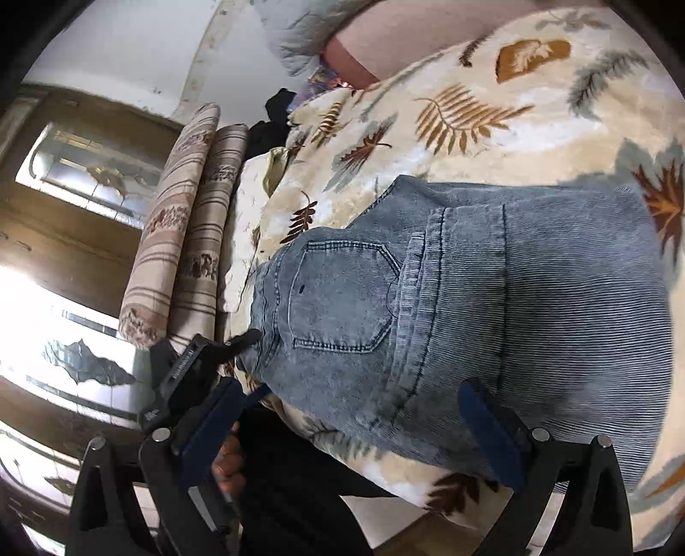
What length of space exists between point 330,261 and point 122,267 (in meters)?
1.146

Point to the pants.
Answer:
(492, 308)

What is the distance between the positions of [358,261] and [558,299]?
0.174m

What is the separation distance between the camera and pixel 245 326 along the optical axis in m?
0.455

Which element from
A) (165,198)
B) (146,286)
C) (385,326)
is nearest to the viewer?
(385,326)

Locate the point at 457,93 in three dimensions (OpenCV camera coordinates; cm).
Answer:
(14.9, -27.8, 24.7)

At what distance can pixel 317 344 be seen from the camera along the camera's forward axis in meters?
0.248

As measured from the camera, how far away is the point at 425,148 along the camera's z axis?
265 millimetres

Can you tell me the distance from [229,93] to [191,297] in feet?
3.308

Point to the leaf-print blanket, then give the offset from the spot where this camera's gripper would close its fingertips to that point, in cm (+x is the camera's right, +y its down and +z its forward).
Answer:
[492,111], offset (16.0, -24.5, 7.0)

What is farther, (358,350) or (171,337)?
(171,337)

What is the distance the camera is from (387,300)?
214mm

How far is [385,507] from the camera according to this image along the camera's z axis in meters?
0.562

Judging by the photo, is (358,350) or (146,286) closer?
(358,350)

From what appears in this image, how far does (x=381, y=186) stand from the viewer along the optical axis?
298mm

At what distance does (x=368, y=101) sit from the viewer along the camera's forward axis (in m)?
0.427

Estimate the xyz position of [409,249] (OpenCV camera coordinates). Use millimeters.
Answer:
(52, -43, 212)

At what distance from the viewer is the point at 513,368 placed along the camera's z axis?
0.420 feet

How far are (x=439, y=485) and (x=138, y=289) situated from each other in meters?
0.582
